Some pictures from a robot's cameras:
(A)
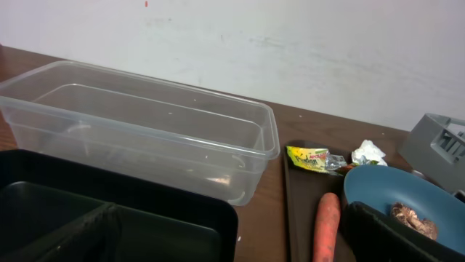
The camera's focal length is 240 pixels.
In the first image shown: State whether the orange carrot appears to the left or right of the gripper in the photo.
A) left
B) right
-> B) right
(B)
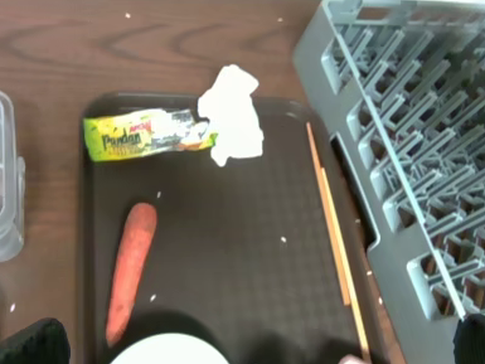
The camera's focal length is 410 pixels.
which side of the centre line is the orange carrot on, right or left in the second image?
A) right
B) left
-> B) left
